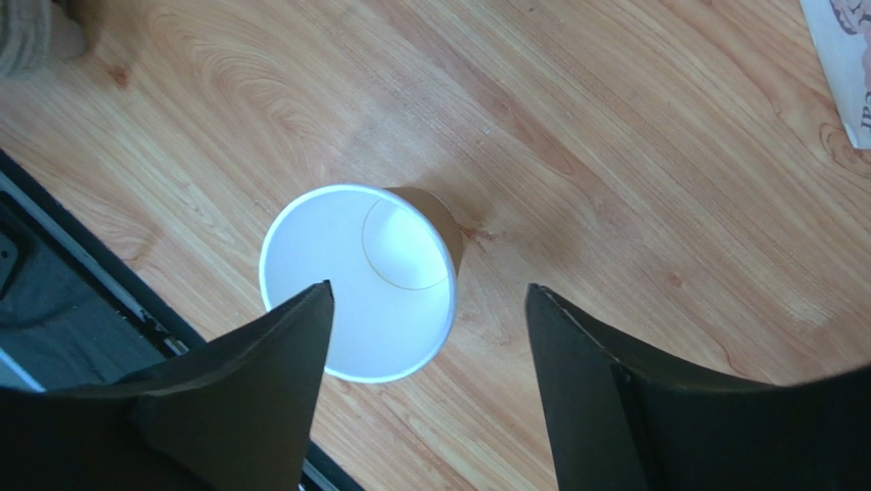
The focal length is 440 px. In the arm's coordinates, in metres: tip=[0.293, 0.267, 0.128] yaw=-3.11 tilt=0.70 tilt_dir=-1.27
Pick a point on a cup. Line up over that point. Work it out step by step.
Cup: at (367, 237)
Going straight down, the gripper lands at: (474, 230)
Error right in the picture: about -0.066 m
Error up in the picture: about -0.006 m
Picture right, in the arm's axes = (cos(yaw), sin(yaw)) = (cos(-3.11), sin(-3.11)) = (-1.000, -0.032)
Picture up, in the arm's axes = (-sin(yaw), cos(yaw)) = (0.032, -1.000)
Move = error right * picture right + error up * picture up = -0.066 * (-1.000, -0.032) + (-0.006) * (0.032, -1.000) = (0.066, 0.008) m
Target = tip + move = (0.293, 0.267) + (0.066, 0.008) = (0.359, 0.275) m
Length of the move = sqrt(0.066^2 + 0.008^2) = 0.066 m
Lined up to begin with (within 0.02 m)? 0.066 >= 0.02, so no
